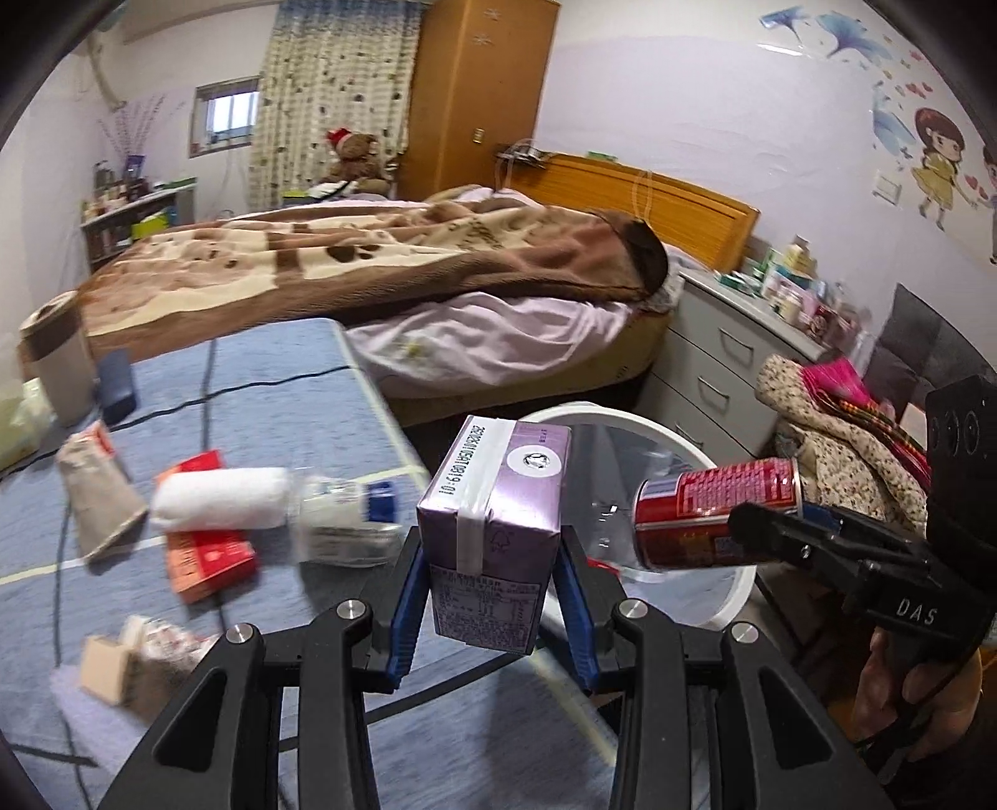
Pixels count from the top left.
Left or right: which way does the red box seen at (x=212, y=561) travel to reach the purple drink carton seen at (x=493, y=530) in this shot?
Answer:
right
Look at the purple drink carton seen at (x=493, y=530): is the white roll seen at (x=219, y=499) to its left or its right in the photo?
Answer:
left
Given a 5.9 cm finger opening, is the purple drink carton seen at (x=493, y=530) too wide? Yes or no?
Answer:
No
Judging by depth from the camera, is the white roll seen at (x=219, y=499) closer or farther than the purple drink carton seen at (x=493, y=530)?
Answer:
farther
Camera-relative depth: does the purple drink carton seen at (x=493, y=530) move closer or farther to get to the red box seen at (x=212, y=561)?
Answer:
farther
